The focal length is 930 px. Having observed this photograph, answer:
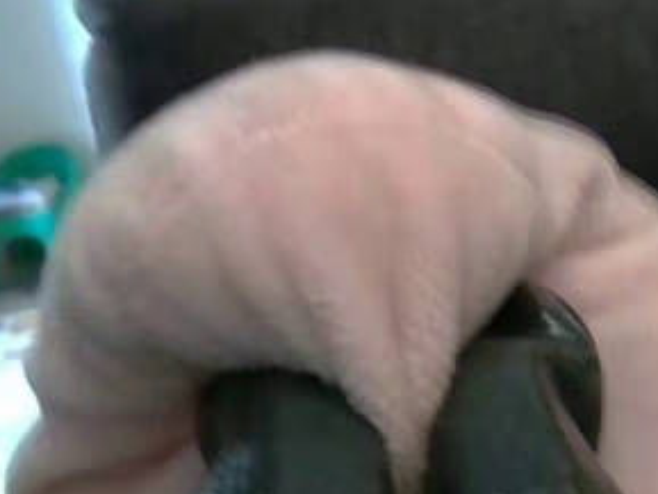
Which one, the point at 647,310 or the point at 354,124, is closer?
the point at 354,124

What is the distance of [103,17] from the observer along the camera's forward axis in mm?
636

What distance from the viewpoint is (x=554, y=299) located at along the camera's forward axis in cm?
9.7

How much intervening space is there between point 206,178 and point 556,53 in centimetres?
51.0

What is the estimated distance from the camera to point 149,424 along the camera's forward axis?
0.313ft

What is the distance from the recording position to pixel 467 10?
0.560 metres

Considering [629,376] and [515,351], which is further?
[629,376]

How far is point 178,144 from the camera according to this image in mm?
82

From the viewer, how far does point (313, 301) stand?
7.0 centimetres

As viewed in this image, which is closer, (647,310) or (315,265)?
(315,265)

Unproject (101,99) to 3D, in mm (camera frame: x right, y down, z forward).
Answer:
(-159, -103, 647)

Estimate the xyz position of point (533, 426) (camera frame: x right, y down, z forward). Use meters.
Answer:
(0.014, 0.013, 0.065)

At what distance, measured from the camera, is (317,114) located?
83 mm

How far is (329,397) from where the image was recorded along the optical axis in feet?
0.227

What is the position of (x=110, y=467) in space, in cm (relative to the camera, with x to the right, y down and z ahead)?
(-2.5, 2.5, 10.4)

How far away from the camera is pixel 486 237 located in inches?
3.36

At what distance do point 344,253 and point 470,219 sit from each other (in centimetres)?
1.6

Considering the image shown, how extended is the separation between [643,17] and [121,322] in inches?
20.81

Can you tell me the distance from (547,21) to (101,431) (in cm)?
50.4
